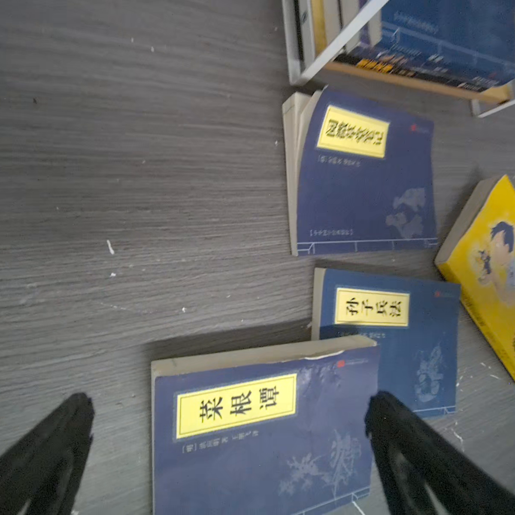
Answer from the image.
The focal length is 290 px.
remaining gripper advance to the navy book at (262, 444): 7.0 centimeters
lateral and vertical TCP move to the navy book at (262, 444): right: 2.7 centimeters; down: 13.5 centimeters
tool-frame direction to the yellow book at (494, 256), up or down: down
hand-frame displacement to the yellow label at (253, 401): right: 2.0 centimeters; down: 10.3 centimeters; forward: 8.0 centimeters
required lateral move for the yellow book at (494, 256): right
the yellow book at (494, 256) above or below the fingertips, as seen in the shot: above
